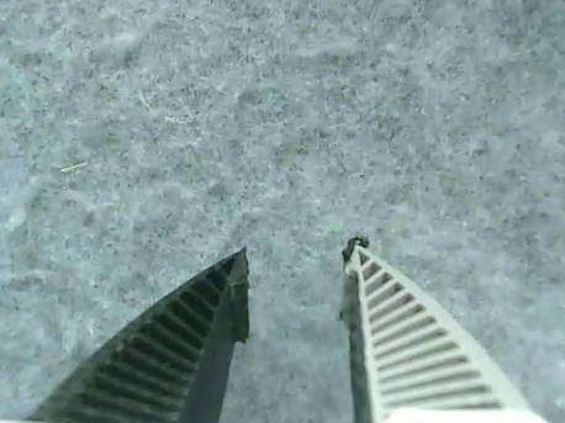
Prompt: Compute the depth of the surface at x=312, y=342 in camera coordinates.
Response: 134mm

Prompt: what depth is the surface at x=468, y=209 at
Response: 134mm

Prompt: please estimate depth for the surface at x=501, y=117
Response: 135mm

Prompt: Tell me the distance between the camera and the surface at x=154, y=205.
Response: 138mm

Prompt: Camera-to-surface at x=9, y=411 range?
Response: 137mm

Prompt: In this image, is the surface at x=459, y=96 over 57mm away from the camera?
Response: yes

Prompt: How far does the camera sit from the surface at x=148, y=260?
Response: 137mm

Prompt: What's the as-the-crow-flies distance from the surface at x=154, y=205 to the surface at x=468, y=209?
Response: 76mm

